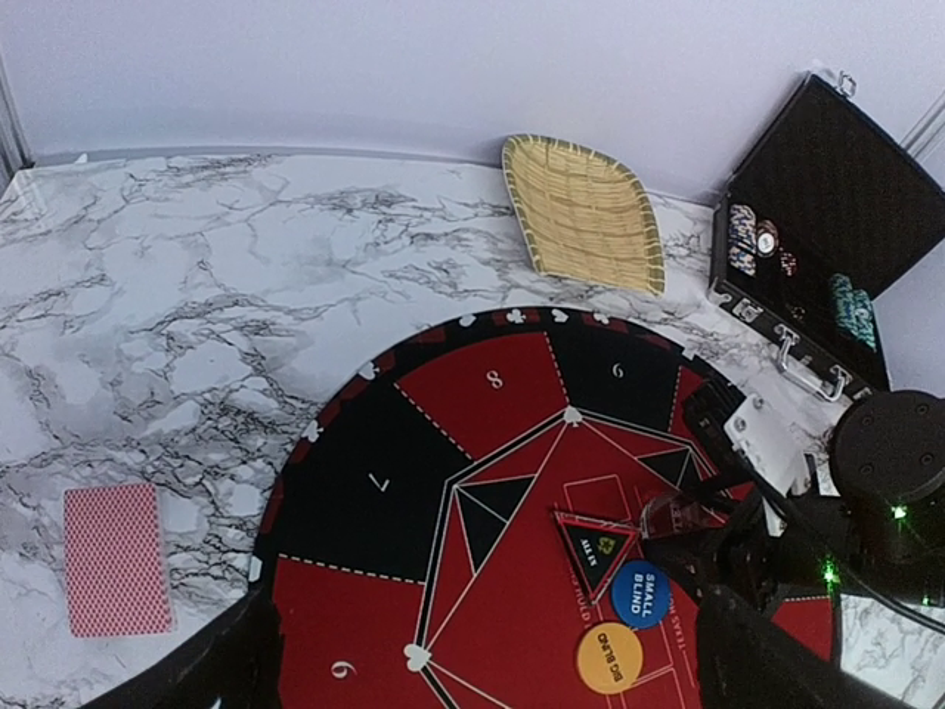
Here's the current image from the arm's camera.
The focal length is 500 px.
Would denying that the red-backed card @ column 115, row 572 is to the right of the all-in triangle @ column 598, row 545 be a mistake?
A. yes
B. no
B
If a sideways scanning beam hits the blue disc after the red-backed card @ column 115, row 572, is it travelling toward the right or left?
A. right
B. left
A
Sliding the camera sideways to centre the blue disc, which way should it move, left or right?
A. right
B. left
A
